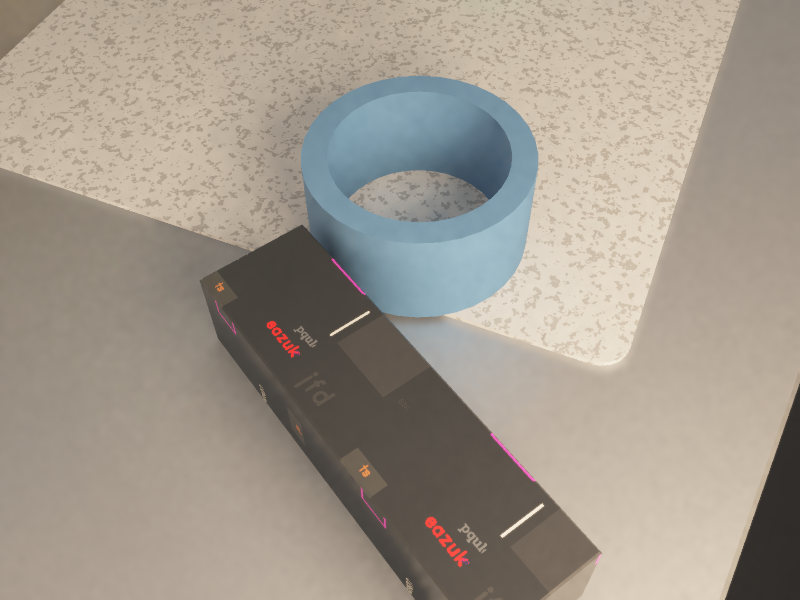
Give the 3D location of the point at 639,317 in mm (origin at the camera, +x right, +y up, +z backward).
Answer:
(101, -7, -368)

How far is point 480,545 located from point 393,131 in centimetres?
20.1

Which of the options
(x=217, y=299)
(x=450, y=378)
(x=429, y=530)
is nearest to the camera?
(x=429, y=530)

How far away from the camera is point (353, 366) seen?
0.309 m

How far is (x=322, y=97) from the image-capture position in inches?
17.82

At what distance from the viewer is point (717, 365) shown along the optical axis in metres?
0.356

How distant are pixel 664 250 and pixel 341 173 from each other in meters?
0.149

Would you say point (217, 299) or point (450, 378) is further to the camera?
point (450, 378)

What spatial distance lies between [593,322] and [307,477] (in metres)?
0.135

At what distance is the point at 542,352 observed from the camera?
361mm

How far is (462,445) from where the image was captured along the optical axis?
0.290 meters

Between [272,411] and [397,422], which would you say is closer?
[397,422]

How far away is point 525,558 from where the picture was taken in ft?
0.876

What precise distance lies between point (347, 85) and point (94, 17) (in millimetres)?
157

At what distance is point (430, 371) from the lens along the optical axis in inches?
12.09

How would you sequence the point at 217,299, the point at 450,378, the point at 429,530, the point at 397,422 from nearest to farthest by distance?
the point at 429,530 < the point at 397,422 < the point at 217,299 < the point at 450,378

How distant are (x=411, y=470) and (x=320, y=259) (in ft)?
0.312

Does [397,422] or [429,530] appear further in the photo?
[397,422]

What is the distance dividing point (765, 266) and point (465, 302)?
136 mm

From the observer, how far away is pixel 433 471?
0.284 m

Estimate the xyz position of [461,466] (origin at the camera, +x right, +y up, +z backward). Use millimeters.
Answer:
(20, -54, -285)

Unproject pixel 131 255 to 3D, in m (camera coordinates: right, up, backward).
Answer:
(-0.121, 0.020, -0.394)

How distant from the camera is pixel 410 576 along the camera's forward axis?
287 mm
